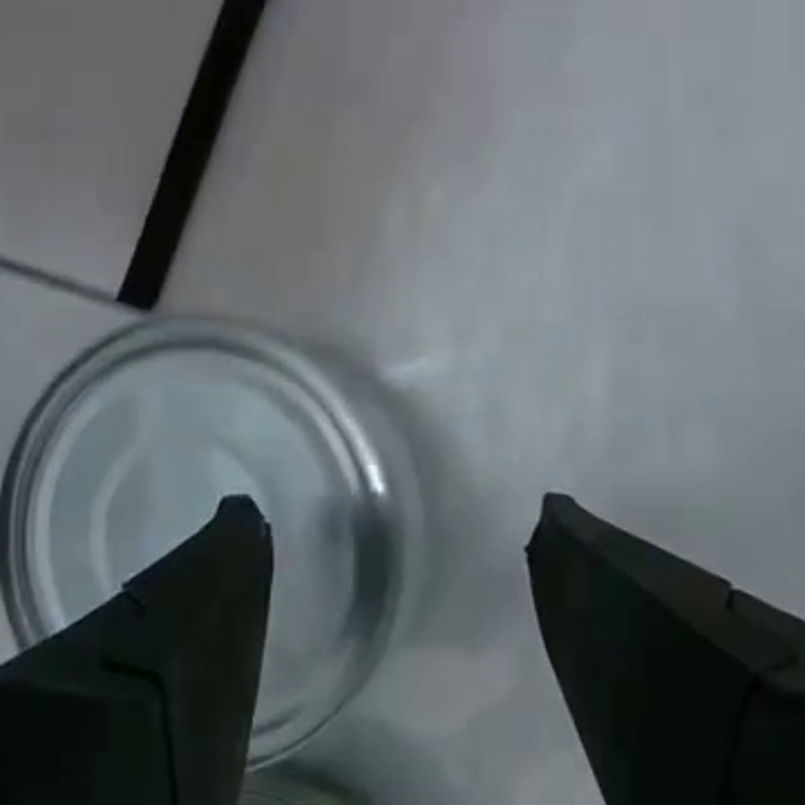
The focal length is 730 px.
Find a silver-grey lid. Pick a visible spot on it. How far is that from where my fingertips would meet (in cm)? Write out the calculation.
Where the fingertips would meet: at (398, 537), depth ≈ 11.0 cm
Silver-grey lid: at (193, 414), depth ≈ 14.7 cm
Forward = object depth - fingertip depth = 14.7 - 11.0 = 3.7 cm
Right of the fingertips ≈ -3.8 cm
Down from the fingertips ≈ -1.8 cm
Distance = sqrt(forward^2 + right^2 + down^2) = sqrt(3.7^2 + (-3.8)^2 + (-1.8)^2) = 5.6 cm
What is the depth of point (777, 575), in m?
0.13
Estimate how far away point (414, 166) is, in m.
0.16
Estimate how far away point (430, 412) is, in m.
0.15
